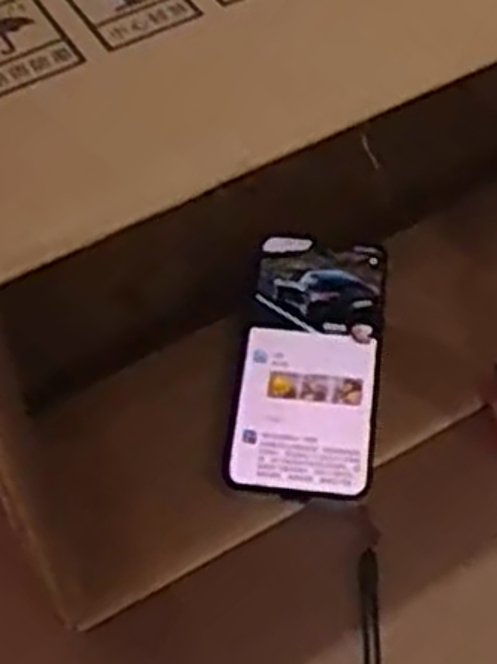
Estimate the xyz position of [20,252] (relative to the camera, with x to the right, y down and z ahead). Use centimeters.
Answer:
(-7.7, -2.7, 37.7)

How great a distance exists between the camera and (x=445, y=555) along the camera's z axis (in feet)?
1.813

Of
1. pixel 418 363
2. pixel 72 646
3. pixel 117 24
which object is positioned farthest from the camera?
pixel 418 363

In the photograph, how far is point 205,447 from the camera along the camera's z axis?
0.581m

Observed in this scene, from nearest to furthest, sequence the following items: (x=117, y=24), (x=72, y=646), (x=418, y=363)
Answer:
(x=117, y=24) → (x=72, y=646) → (x=418, y=363)

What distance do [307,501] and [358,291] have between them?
12.4cm

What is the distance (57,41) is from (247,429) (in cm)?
22.9

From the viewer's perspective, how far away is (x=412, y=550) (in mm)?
556

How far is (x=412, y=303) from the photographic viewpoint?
2.025 ft

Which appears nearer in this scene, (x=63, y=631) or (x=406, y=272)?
(x=63, y=631)

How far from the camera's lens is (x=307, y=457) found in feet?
1.878

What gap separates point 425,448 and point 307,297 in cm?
10.7

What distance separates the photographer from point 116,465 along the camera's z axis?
57.8cm

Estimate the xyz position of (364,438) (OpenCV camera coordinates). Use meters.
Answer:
(0.060, 0.054, 0.573)

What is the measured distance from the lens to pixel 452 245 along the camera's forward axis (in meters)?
0.640

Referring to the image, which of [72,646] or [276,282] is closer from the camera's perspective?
[72,646]

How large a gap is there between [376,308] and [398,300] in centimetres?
1.4

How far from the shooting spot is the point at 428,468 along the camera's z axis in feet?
1.913

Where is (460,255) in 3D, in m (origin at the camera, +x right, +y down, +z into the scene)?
(0.123, -0.044, 0.636)

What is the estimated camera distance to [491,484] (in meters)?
0.575

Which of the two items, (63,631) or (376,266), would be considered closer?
(63,631)

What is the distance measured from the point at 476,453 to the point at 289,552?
0.113 metres

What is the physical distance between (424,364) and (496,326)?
4.9 centimetres
